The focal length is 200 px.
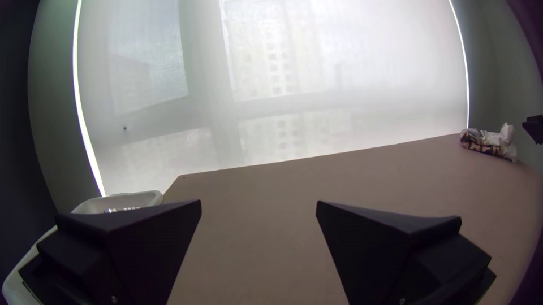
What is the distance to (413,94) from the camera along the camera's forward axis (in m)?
0.564

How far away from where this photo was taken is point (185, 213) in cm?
8.5

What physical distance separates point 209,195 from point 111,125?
0.450 metres

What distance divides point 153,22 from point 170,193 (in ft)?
1.715

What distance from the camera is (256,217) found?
12.64 inches

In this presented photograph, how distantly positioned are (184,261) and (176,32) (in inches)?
22.90

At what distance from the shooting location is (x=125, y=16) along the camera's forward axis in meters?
0.410

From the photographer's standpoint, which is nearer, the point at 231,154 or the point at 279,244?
the point at 279,244

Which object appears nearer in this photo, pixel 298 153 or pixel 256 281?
pixel 256 281

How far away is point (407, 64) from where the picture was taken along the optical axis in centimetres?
52.6

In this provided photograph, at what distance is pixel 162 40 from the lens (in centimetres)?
46.1

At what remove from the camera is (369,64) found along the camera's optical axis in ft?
1.721

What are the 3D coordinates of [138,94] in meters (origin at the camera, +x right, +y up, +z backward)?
(-0.370, 0.194, -0.504)

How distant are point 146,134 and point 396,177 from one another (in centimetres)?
69.7

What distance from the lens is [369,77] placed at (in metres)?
0.539

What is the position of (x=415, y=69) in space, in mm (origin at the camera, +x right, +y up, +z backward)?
(633, 348, -533)

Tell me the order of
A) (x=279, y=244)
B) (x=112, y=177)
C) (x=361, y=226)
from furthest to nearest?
(x=112, y=177) > (x=279, y=244) > (x=361, y=226)

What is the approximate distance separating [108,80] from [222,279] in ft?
2.197

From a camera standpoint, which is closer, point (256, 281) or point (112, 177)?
point (256, 281)

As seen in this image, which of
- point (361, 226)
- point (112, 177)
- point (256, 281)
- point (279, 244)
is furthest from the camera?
point (112, 177)

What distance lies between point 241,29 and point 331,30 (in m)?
0.279

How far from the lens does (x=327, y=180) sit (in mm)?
404

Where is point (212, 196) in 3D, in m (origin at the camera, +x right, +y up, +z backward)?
(-0.097, -0.087, -0.410)
